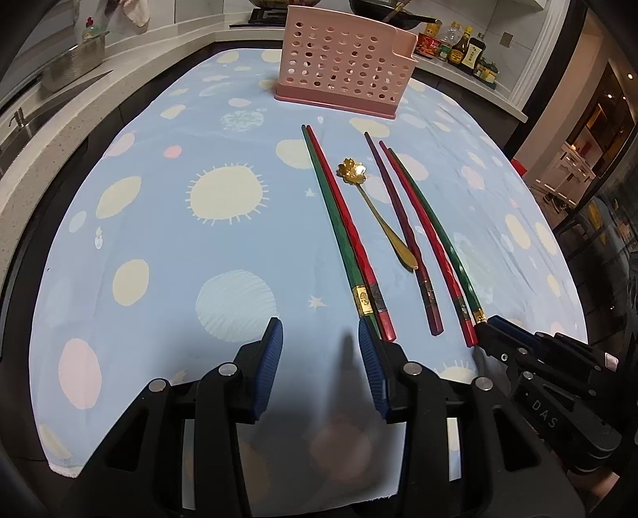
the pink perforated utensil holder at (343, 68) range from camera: 25.0 cm.
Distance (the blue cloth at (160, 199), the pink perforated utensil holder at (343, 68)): 27.2 cm.
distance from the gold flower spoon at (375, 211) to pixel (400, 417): 16.6 cm.
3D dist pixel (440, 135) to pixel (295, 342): 37.8 cm.
